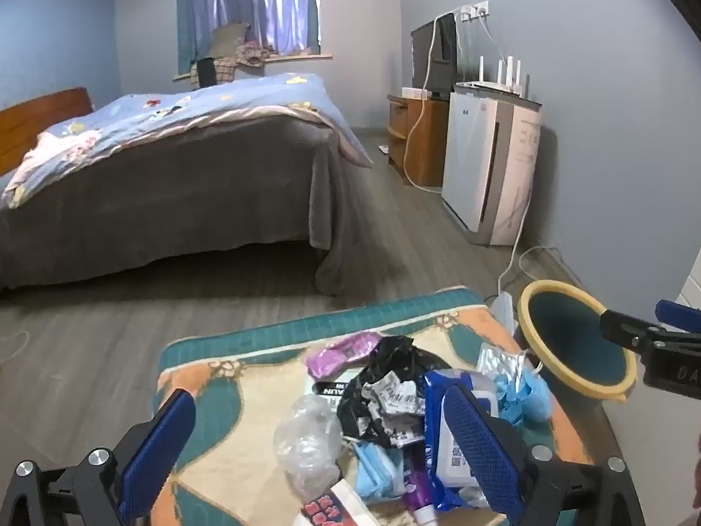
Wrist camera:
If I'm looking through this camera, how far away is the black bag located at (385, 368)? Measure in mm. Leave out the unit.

329

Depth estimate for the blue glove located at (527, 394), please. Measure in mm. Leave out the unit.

289

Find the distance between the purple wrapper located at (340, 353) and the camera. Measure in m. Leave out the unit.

0.377

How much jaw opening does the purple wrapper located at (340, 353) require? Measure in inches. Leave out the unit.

1.5

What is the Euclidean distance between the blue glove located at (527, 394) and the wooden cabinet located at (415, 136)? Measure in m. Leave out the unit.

1.480

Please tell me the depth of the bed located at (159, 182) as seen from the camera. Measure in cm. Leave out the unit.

72.5

